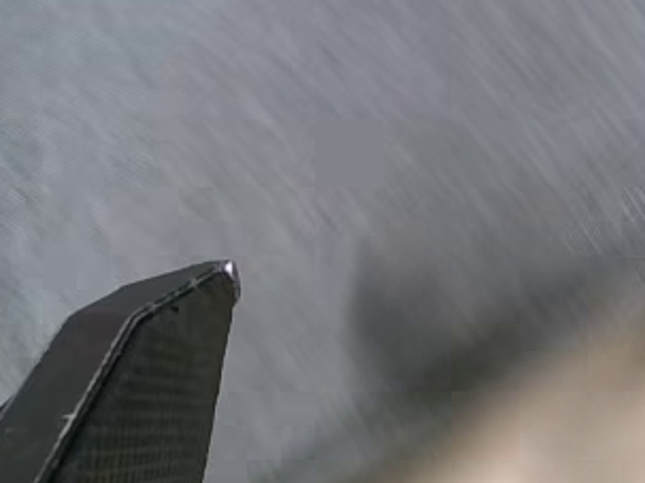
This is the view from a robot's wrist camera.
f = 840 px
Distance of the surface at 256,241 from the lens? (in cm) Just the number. 14.3
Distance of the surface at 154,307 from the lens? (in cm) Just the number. 8.4
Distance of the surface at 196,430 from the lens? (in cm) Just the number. 9.3
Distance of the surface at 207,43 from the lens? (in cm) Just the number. 15.0
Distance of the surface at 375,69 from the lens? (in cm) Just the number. 13.3
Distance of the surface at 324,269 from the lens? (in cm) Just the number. 13.8
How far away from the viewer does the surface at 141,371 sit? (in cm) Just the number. 7.7
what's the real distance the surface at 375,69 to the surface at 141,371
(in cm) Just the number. 7.2
